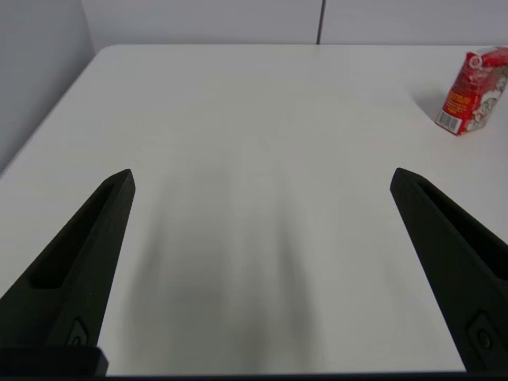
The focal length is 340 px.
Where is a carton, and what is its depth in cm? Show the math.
Position in the image: (477, 90)
Edge pixels: (456, 77), (499, 98)
Size in the image = sqrt((499 - 456)^2 + (98 - 77)^2) = 48 px
Actual size ≈ 5.4 cm
Distance = focal length * actual size / size in the image = 340 * 5.4 / 48 = 38.3 cm
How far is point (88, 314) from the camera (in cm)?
7.9
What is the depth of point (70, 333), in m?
0.071
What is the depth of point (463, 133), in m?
0.389
